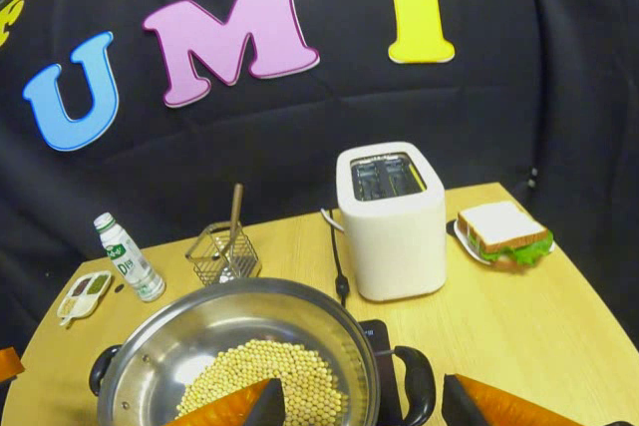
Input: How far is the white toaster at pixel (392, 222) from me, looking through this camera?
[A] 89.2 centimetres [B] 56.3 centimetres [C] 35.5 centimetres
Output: C
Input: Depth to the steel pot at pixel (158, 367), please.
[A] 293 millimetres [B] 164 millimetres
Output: A
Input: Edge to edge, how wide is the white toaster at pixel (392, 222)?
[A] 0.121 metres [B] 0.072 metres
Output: A
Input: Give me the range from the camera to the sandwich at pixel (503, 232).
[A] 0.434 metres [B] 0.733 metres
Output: A
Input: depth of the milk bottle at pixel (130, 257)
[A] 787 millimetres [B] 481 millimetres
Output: B
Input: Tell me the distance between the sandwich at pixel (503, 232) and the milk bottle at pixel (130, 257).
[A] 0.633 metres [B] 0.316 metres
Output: A
